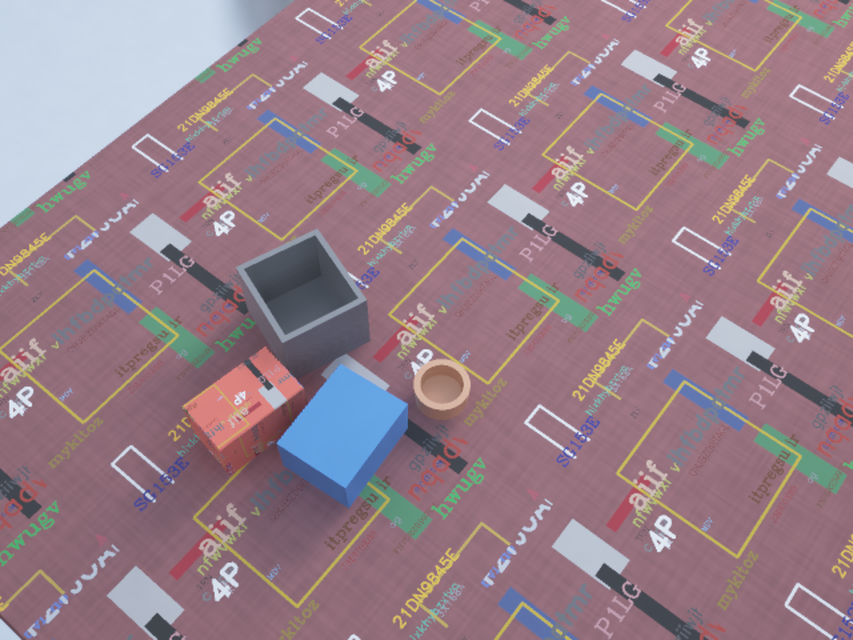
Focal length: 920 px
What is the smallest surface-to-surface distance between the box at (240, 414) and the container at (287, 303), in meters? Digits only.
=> 0.007
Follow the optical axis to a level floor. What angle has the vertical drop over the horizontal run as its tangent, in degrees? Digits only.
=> 59
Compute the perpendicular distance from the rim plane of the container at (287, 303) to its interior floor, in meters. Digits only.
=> 0.052
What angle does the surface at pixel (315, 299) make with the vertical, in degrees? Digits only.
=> 90
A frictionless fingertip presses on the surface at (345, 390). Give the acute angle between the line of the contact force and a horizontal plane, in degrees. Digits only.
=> 90
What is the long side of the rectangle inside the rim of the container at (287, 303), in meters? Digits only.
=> 0.062
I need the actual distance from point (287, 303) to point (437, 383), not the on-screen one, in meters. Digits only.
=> 0.129
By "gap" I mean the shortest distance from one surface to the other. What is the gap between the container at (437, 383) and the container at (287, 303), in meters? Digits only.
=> 0.048
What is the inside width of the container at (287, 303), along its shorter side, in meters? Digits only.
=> 0.056
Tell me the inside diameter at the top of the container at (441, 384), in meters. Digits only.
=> 0.030
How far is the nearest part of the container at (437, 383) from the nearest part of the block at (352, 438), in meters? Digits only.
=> 0.014
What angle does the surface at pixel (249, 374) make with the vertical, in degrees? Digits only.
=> 90
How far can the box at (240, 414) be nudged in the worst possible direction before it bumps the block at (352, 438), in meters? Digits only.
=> 0.007
